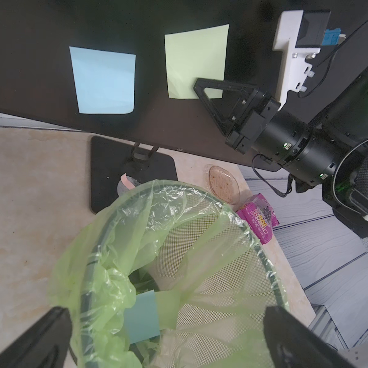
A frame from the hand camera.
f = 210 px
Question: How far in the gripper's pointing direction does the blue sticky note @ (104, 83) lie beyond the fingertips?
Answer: Still 23.8 centimetres.

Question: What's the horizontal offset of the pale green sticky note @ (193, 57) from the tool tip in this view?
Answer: 4.3 centimetres right, more or less.

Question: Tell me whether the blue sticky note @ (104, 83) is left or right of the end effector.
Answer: Easy: left.

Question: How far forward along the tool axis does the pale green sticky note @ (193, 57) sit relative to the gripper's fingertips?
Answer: 22.9 centimetres along the approach axis.

